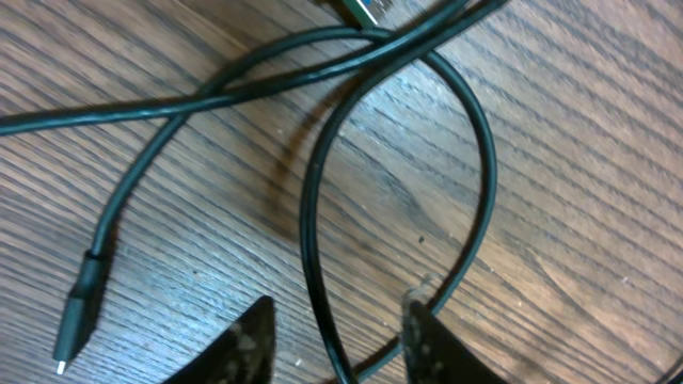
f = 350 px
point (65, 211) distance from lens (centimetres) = 10.4
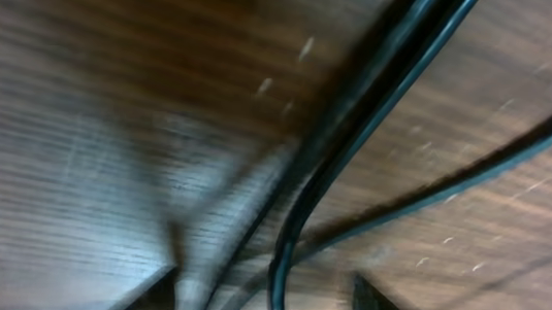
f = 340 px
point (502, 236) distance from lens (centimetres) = 10.5
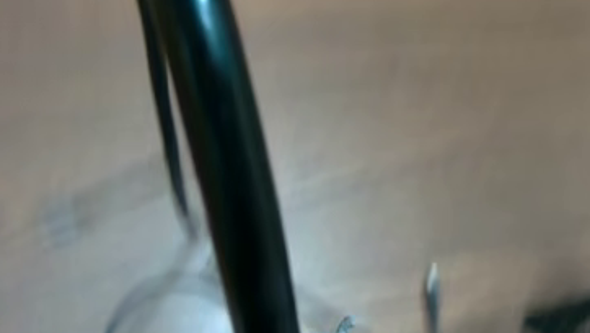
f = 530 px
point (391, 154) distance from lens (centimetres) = 52.6
